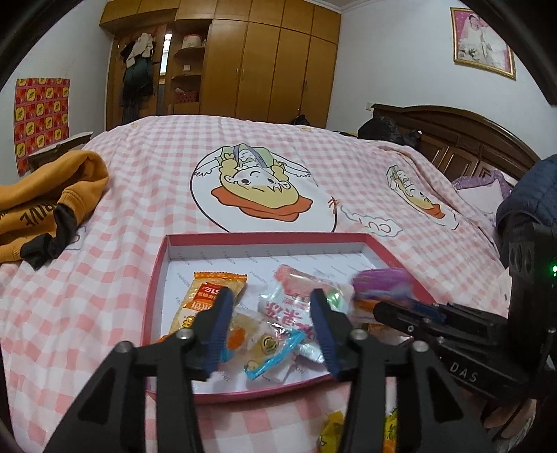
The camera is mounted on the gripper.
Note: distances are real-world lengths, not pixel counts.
**Based on this photo, what's the distance between point 352,355 and point 124,393?**
Around 3.1 in.

**Tell me the distance between point 207,347 and point 449,233.**
Straight line: 24.1 in.

**please estimate depth for point 139,114**
Estimated at 82.8 in.

**Determine whether point 449,233 is positioned farther from the camera than point 95,267.**
Yes.

**I'd like the distance from the camera to point 175,272.**
The camera is 8.5 in from point 175,272.

**How far from the camera would you say point 124,393 is?**
I'd say 1.6 in.

**How far does point 207,347 lie from the point of view of this shot?**
Estimated at 2.8 in.

